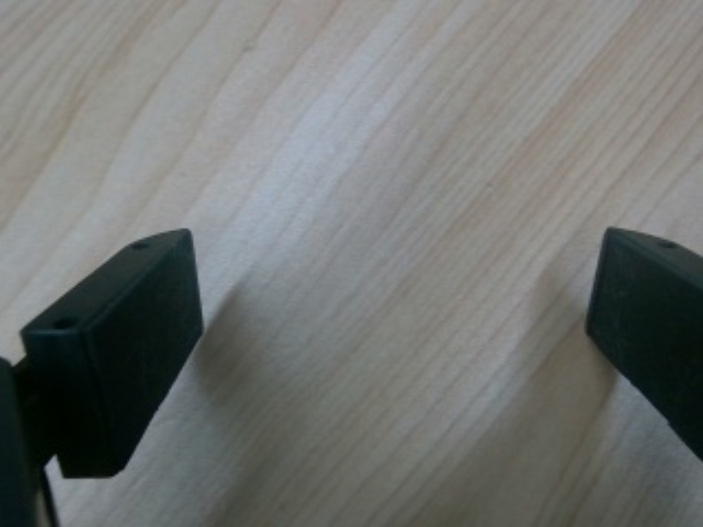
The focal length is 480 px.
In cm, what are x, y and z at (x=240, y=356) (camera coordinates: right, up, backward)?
(-2.3, -2.0, -10.2)

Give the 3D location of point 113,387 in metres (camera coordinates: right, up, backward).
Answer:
(-0.031, -0.016, -0.063)

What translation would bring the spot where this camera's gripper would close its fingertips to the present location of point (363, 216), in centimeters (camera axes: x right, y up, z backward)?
(-0.4, 0.6, -0.3)

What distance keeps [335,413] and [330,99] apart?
0.250 feet

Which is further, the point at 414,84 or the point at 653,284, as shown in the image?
the point at 414,84

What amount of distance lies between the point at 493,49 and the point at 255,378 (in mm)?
101

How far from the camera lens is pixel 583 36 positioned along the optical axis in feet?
0.403

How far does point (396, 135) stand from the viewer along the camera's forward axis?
11.7 centimetres

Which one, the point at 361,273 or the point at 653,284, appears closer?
the point at 653,284

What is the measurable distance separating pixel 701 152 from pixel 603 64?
1.27 inches

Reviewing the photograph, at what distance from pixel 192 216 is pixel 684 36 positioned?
0.133 meters

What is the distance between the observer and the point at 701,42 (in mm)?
120

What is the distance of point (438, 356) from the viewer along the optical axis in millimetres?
99

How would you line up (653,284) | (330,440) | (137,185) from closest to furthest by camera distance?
(653,284) < (330,440) < (137,185)

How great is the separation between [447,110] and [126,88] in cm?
8.4

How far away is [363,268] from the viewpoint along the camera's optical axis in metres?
0.106

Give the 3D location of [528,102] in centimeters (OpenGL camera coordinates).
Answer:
(4.4, 4.0, -11.7)

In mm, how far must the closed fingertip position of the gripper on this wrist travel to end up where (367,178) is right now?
17

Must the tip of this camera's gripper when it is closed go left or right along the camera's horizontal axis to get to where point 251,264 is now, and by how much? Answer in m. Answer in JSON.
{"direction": "left", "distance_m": 0.030}

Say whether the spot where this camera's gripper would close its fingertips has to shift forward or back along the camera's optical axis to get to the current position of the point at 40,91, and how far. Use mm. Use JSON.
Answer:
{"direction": "forward", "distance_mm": 21}

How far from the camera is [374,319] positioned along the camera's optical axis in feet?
0.335

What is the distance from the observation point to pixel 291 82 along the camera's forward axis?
12.4cm

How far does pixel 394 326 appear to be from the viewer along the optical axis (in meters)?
0.101

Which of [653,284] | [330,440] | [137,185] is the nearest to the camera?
[653,284]

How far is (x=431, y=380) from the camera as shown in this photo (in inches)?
3.83

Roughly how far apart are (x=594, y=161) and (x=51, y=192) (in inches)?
5.16

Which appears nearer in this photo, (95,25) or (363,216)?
(363,216)
